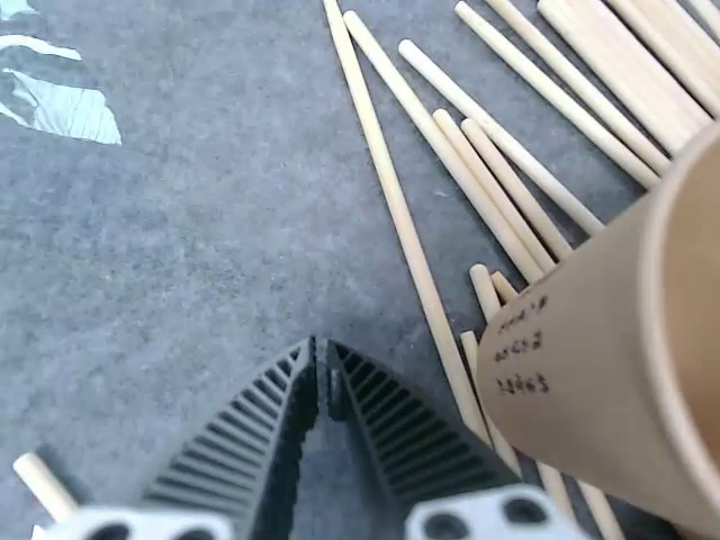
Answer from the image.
- Which is further into the scene, the spot at pixel (390,17) or the spot at pixel (177,498)? Reply in plain English.
- The spot at pixel (390,17), it's more distant.
- Along the viewing direction, how far away is the spot at pixel (626,372)? Reply in plain English.
- 2.9 inches or so.
- I'm wondering how far the spot at pixel (569,152) is from the spot at pixel (209,313). Reply in plain English.
- Approximately 5.4 inches.
